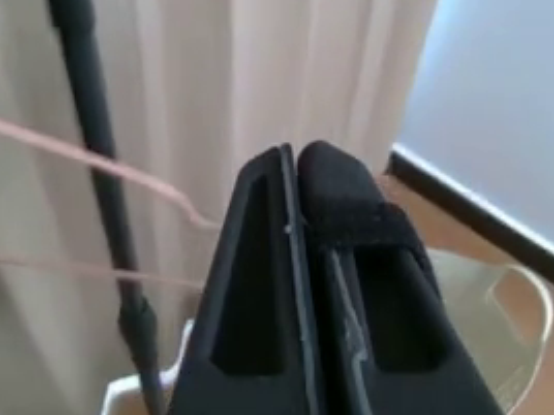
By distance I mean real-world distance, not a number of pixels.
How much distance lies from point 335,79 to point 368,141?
35.7cm

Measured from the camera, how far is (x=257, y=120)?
3.283 feet

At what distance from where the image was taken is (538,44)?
1217mm

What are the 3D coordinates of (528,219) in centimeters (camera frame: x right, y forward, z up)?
(54.2, 148.9, -2.6)

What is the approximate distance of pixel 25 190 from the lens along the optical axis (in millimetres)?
726

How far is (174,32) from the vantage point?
74.5cm

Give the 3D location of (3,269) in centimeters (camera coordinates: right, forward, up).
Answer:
(-31.4, 75.7, -7.0)

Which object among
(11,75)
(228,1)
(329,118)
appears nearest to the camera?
(11,75)

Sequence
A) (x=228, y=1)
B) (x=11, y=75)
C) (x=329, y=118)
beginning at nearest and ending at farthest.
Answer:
(x=11, y=75) < (x=228, y=1) < (x=329, y=118)

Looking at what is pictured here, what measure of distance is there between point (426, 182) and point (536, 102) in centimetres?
38.3

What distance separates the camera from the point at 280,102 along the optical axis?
1.024 metres

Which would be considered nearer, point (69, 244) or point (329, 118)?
point (69, 244)

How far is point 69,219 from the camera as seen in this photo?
84.0 cm

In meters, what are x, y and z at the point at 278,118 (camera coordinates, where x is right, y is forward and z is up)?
(-0.001, 1.053, 0.139)

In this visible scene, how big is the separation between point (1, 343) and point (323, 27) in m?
0.624

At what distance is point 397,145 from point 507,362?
61.9cm

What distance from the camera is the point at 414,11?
1.247 metres

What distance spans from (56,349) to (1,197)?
0.321 meters

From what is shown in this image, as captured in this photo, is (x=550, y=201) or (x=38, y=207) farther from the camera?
(x=550, y=201)

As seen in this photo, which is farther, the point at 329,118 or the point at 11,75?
the point at 329,118

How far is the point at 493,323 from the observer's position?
3.914ft

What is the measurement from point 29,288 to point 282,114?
0.460 m

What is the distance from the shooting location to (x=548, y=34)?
3.896 feet
